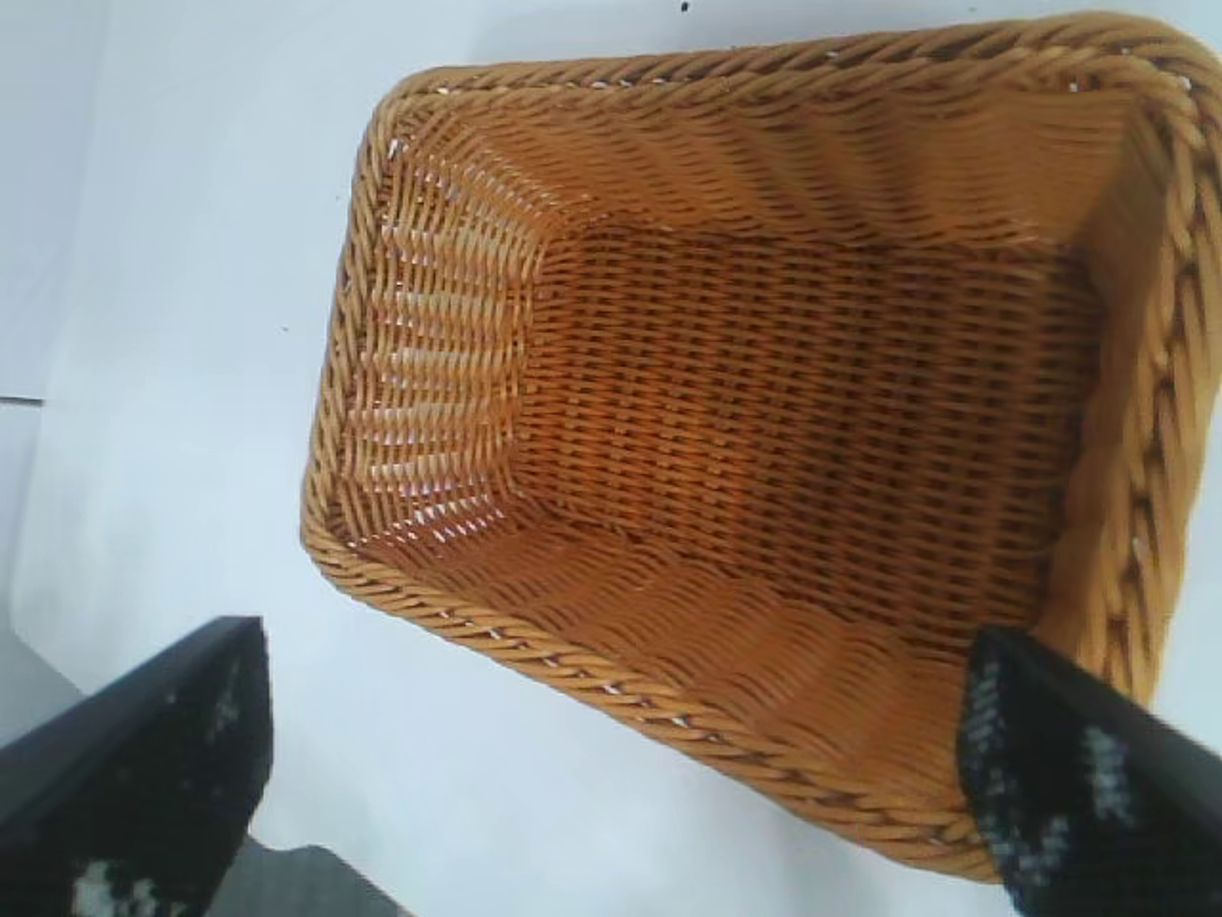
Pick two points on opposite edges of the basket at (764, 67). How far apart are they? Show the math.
Real span ≈ 18.6 cm
Edge pixels: (760, 48), (760, 793)
Span in pixels = 793 - 48 = 745 px
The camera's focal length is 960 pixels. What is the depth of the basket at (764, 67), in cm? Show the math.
Depth = focal length · real span / span in pixels = 960 · 18.6 / 745 = 24.0 cm
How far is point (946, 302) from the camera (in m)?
0.294
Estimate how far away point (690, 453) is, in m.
0.348
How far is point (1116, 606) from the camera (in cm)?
18.6
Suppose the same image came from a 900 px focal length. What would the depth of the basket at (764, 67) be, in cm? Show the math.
Depth = focal length · real span / span in pixels = 900 · 18.6 / 745 = 22.5 cm
